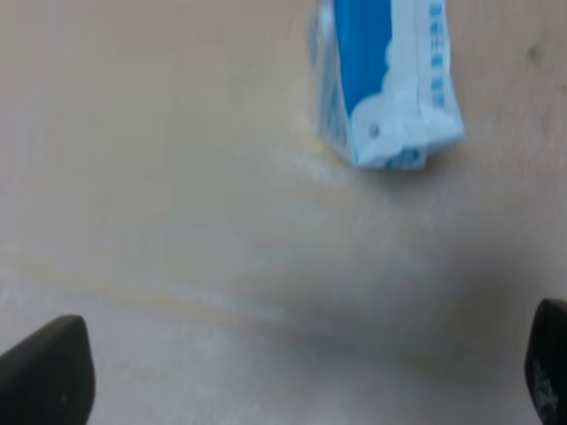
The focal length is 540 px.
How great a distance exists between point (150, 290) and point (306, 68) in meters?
0.139

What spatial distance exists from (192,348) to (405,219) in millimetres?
132

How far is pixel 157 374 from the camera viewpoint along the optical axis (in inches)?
11.52

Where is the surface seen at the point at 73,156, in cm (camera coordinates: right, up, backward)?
(-10.3, 2.6, -26.9)

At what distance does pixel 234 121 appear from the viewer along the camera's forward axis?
0.269 meters

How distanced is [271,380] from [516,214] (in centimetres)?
15.7

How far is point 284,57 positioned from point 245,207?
7.7cm

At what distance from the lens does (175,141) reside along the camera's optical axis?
0.883 ft

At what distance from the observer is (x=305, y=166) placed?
27.4 centimetres

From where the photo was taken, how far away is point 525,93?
0.271 metres

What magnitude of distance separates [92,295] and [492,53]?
0.774 feet

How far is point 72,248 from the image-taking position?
278 millimetres

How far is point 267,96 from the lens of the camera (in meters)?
0.267

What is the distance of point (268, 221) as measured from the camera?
0.278 metres

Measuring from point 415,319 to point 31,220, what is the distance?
206mm

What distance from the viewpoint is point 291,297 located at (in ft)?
0.942

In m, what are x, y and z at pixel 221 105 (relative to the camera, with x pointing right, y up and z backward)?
(-0.030, 0.051, -0.267)

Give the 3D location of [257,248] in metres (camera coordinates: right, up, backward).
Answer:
(-0.013, -0.020, -0.281)
